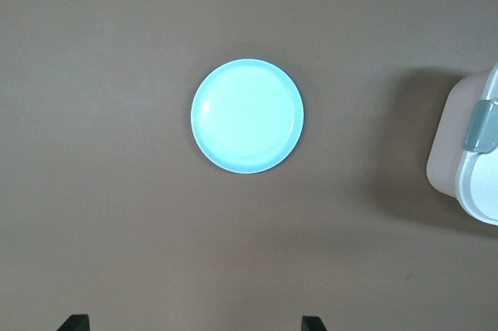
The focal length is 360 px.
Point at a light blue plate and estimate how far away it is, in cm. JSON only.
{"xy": [246, 114], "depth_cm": 60.3}
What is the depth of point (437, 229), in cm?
63.5
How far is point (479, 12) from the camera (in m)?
0.564
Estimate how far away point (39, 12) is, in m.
0.592
